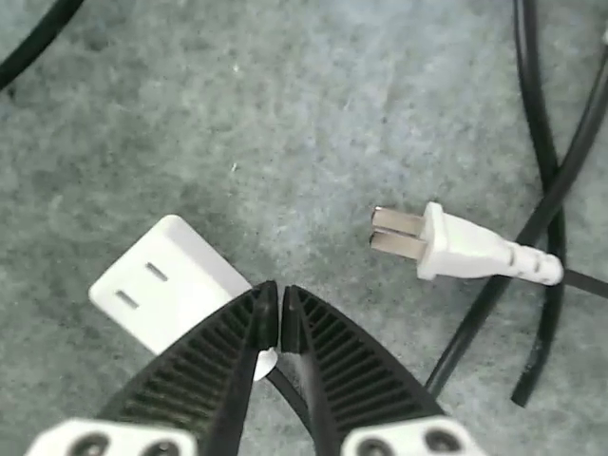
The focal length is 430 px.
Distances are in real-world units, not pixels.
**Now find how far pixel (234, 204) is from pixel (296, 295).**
4.5 centimetres.

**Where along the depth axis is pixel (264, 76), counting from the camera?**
14.8 centimetres.

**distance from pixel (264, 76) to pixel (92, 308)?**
10.2 centimetres.

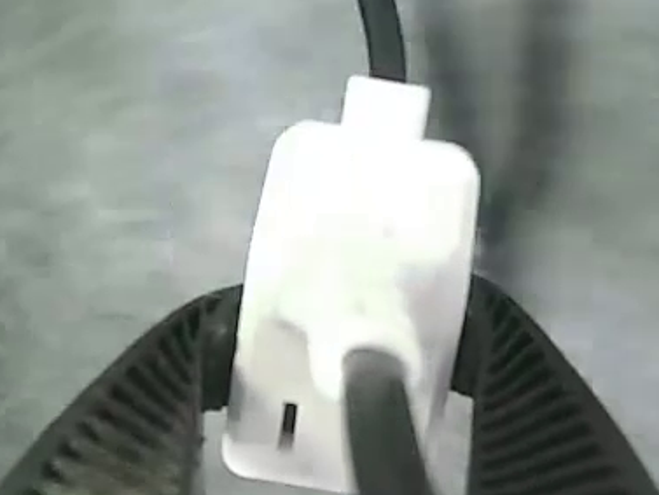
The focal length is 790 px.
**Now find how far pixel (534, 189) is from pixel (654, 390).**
5.2 centimetres.

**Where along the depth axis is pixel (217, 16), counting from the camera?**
16.8 centimetres.

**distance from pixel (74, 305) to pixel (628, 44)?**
13.2 centimetres.

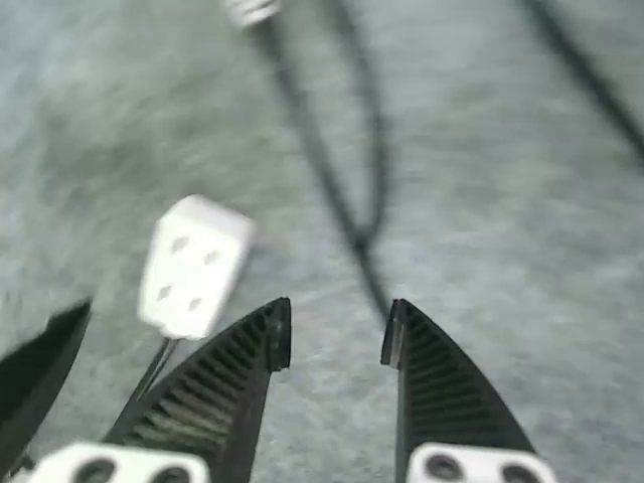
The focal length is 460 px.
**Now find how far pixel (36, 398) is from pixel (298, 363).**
10.4 centimetres.

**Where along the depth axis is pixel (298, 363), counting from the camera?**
20.7 centimetres.

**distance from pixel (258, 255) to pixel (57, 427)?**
13.4 centimetres.

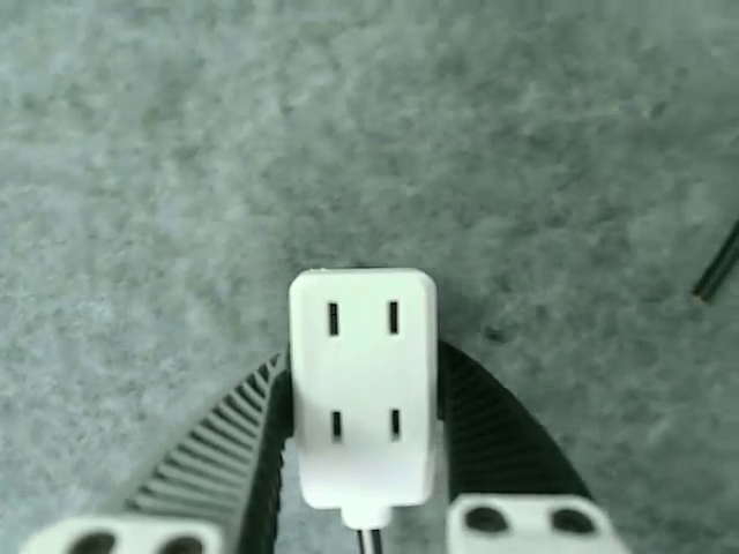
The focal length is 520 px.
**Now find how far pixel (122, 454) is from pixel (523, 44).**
12.2 centimetres.

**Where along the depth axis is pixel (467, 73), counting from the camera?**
10.0 centimetres.

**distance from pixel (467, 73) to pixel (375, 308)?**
4.8 centimetres.

